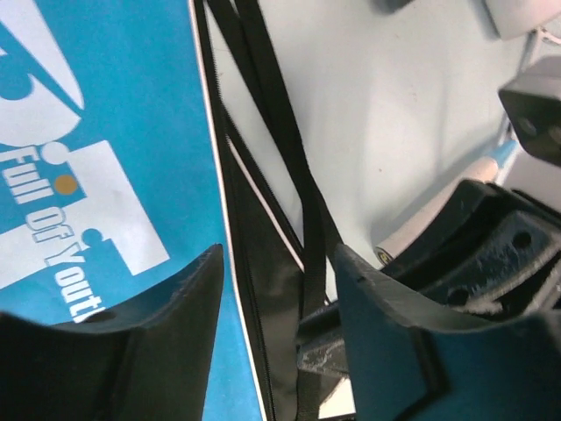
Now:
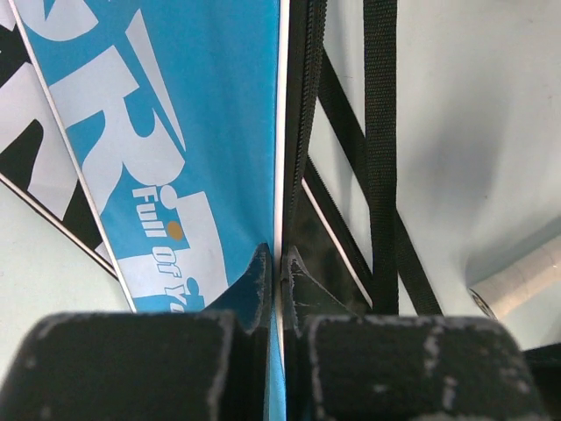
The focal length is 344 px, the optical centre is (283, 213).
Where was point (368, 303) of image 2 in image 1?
[300, 267]
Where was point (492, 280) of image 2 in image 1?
[392, 237]
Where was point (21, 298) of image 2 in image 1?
out of view
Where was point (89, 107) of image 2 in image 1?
out of view
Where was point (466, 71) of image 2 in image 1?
[358, 68]
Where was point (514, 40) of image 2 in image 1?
[387, 49]
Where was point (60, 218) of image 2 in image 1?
out of view
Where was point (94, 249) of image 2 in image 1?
out of view
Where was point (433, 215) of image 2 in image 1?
[343, 186]
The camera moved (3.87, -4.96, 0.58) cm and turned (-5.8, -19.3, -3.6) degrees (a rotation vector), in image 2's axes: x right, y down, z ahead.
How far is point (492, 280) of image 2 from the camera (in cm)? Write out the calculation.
Same point in image 1: (392, 237)
Lens distortion: small
Without the rotation = (392, 237) rotated by (5.8, 19.3, 3.6) degrees = (539, 215)
Disparity in y = 215 − 280 = -65 px
Pixels from centre = 215 − 213 = 2 px
Depth = (focal length × move down − pixels from centre × move ahead) ÷ disparity = (344 × (-4.96) − 2 × 0.58) ÷ (-65) = (-1706.24 − 1.16) ÷ (-65) = -1707.4 ÷ (-65) = 26.3 cm
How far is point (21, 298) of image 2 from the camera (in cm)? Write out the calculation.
Same point in image 1: out of view, so can't triangulate
Estimated depth ≈ 25.8 cm
